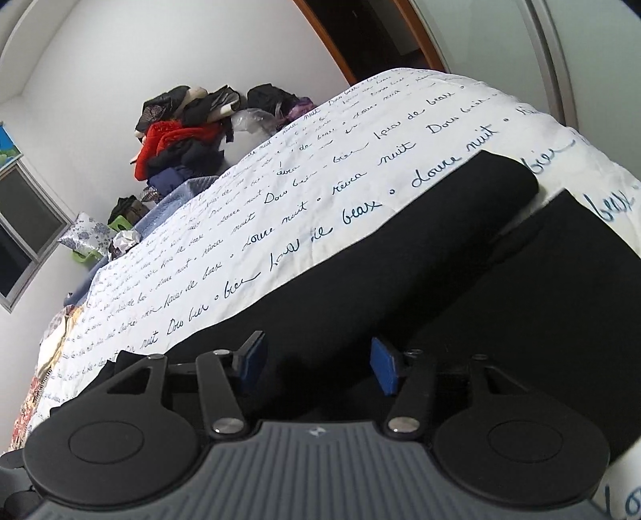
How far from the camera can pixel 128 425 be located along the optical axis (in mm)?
49

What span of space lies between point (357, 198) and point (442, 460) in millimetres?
263

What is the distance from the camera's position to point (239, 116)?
186.3cm

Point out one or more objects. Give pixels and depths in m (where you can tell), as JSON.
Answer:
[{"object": "window", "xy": [24, 235]}, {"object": "black pants", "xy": [460, 288], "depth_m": 0.149}]

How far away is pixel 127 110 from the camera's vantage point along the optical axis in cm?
200.8

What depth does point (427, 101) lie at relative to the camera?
334 millimetres

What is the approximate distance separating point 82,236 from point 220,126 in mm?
1611

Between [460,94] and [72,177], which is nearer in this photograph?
[460,94]

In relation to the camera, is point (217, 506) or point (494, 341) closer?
point (217, 506)

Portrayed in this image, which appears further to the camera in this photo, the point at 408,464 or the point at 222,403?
the point at 222,403

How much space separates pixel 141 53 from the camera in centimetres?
169.4

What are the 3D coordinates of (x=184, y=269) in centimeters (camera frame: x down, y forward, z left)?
(-0.2, 44.6, 21.6)

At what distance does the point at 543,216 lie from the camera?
136 millimetres

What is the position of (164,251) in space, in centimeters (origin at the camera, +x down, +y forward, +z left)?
(-4.1, 58.8, 33.6)

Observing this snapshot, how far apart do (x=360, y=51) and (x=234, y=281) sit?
2.961m

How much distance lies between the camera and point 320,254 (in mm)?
260

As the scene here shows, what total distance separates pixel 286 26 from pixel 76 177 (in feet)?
8.558

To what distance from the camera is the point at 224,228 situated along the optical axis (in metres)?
0.449
